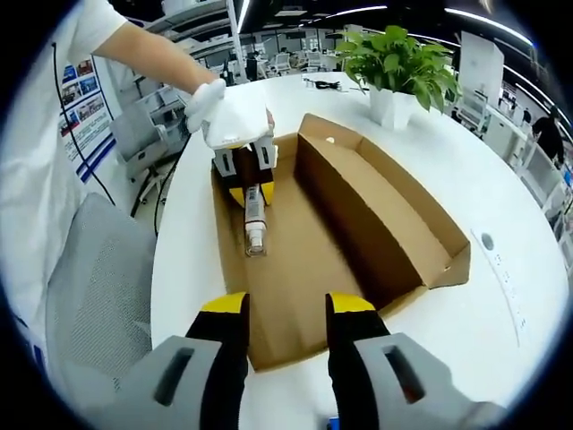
which is deeper the point at (x=282, y=303) or the point at (x=416, y=149)

the point at (x=416, y=149)

hey which is further back, the open brown cardboard shoe box at (x=376, y=235) or the point at (x=239, y=178)

the point at (x=239, y=178)

Where along the depth axis is the point at (x=211, y=310), counting from the camera?

around 81 millimeters

Say the depth of the point at (x=425, y=181).

around 320 millimeters

Is the point at (x=161, y=141) more in the foreground than the point at (x=372, y=80)?

no

Say how far the open brown cardboard shoe box at (x=376, y=235) is from the point at (x=161, y=141).

around 1994 millimeters

